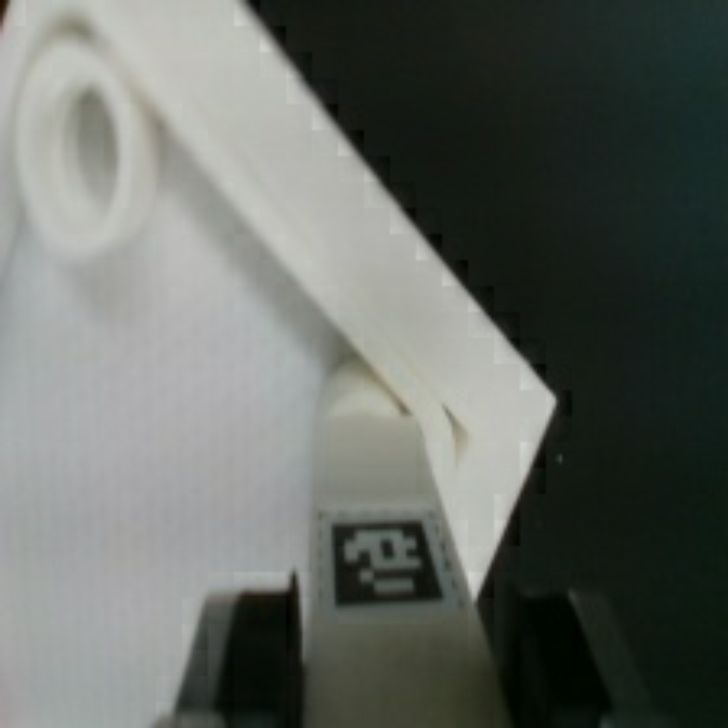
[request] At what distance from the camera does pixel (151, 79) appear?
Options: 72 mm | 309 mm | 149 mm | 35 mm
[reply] 149 mm
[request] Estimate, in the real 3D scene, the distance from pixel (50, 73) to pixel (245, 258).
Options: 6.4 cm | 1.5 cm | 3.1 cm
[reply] 6.4 cm
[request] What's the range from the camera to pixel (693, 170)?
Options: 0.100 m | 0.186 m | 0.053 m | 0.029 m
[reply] 0.186 m
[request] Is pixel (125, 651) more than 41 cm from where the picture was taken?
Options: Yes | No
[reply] No
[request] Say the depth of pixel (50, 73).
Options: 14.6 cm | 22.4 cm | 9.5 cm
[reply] 14.6 cm
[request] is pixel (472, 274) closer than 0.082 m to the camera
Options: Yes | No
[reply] No
